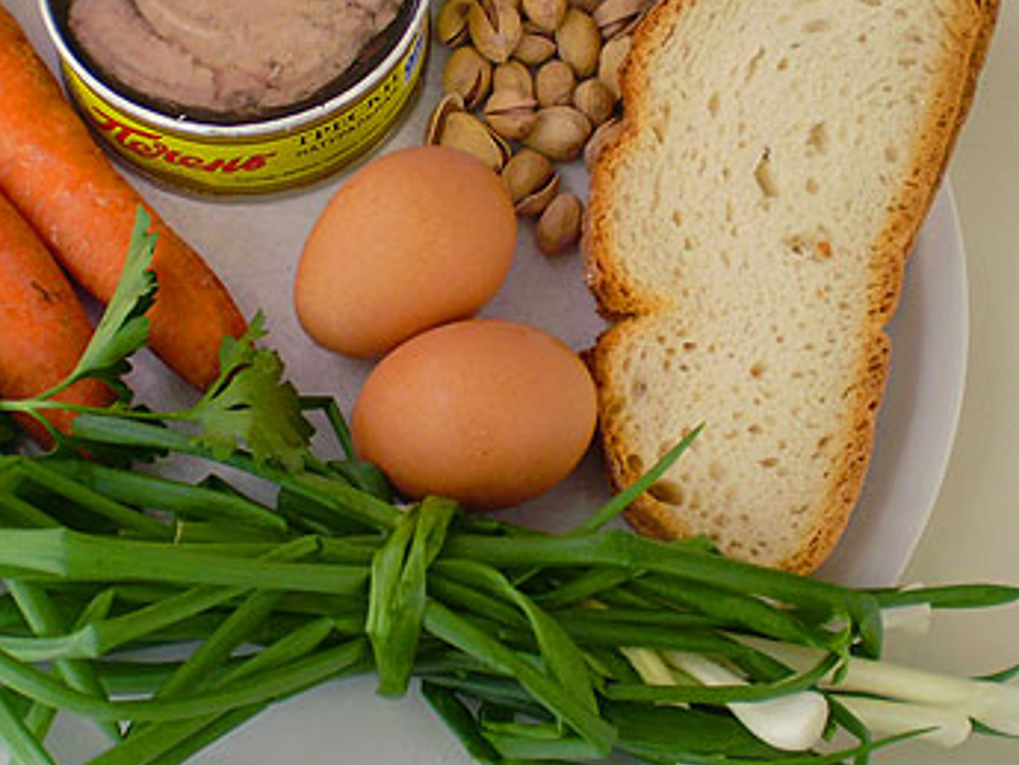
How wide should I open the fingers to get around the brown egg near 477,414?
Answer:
I'd say 4.0 cm.
